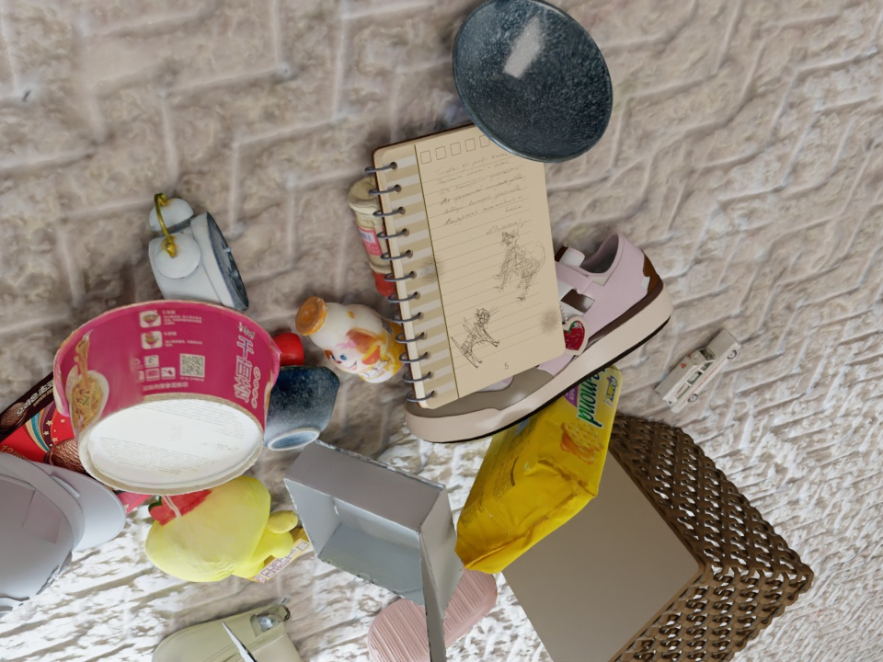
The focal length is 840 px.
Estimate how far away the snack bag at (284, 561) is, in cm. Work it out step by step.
Opposite edges: (304, 530), (257, 582)
Physical size parallel to the image plane ≈ 8.1 cm
Apparent size = √((304 − 257)² + (582 − 530)²) = 70 px
Depth = focal length × physical size / apparent size = 840 × 8.1 / 70 = 97.2 cm
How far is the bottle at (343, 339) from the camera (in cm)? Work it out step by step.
Opposite edges: (309, 297), (395, 375)
Physical size parallel to the image plane ≈ 10.5 cm
Apparent size = √((395 − 309)² + (375 − 297)²) = 116 px
Depth = focal length × physical size / apparent size = 840 × 10.5 / 116 = 76.0 cm
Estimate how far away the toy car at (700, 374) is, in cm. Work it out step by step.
Opposite edges: (731, 334), (666, 403)
Physical size parallel to the image plane ≈ 11.4 cm
Apparent size = √((731 − 666)² + (403 − 334)²) = 95 px
Depth = focal length × physical size / apparent size = 840 × 11.4 / 95 = 100.8 cm
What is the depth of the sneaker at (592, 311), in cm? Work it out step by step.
Opposite edges: (406, 423), (653, 266)
Physical size parallel to the image plane ≈ 28.7 cm
Apparent size = √((653 − 406)² + (423 − 266)²) = 293 px
Depth = focal length × physical size / apparent size = 840 × 28.7 / 293 = 82.3 cm
